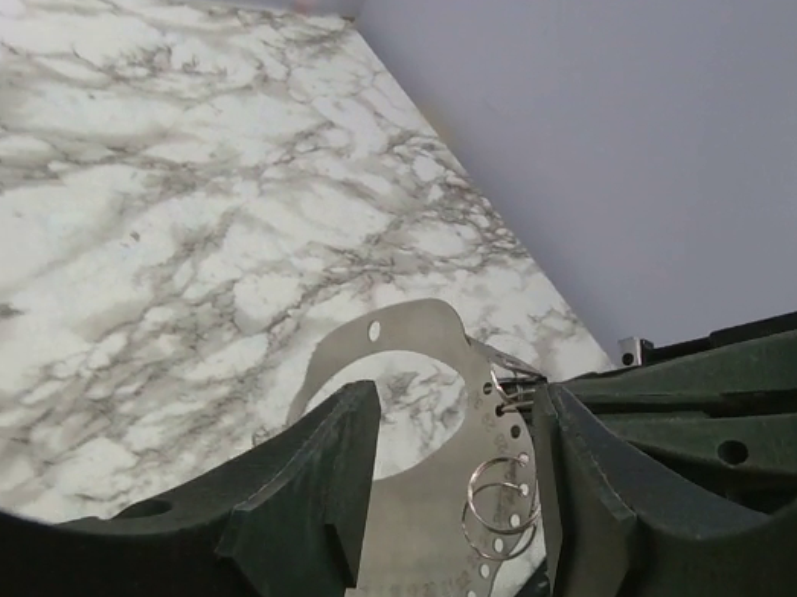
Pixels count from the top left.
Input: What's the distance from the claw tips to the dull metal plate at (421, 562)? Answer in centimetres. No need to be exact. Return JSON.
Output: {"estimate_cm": 7}
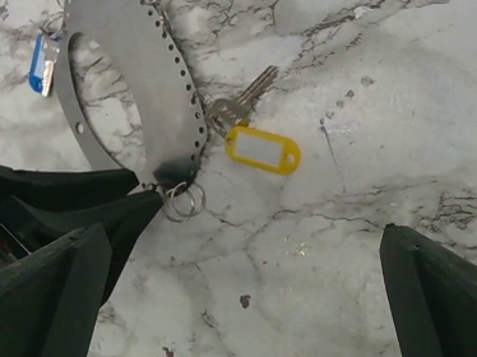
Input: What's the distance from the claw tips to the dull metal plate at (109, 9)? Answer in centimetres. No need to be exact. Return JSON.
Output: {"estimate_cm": 26}
